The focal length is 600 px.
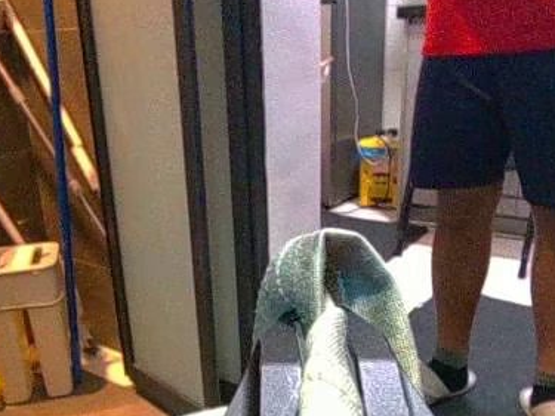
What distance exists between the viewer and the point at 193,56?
969 millimetres

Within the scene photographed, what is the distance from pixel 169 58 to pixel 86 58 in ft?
0.723

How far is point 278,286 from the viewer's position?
0.108 meters

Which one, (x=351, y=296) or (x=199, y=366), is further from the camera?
(x=199, y=366)

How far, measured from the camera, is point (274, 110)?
1144 mm

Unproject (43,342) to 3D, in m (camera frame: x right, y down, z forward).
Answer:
(-0.531, 0.305, 1.306)

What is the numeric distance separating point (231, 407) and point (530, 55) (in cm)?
100.2

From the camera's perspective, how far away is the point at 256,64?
1.065 metres

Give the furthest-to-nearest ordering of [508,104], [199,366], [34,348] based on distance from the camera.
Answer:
1. [34,348]
2. [199,366]
3. [508,104]

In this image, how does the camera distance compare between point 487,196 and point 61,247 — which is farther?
point 61,247

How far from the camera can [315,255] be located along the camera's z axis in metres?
0.103

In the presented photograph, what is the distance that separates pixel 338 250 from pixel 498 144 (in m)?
1.026

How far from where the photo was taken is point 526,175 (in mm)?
1032

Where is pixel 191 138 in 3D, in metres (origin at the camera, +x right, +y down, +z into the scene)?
(-0.146, -0.115, 1.006)

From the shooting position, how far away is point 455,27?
3.375ft

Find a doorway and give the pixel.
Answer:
(162, 150)

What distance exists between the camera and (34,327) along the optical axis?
50.71 inches

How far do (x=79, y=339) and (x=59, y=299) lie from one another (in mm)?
212
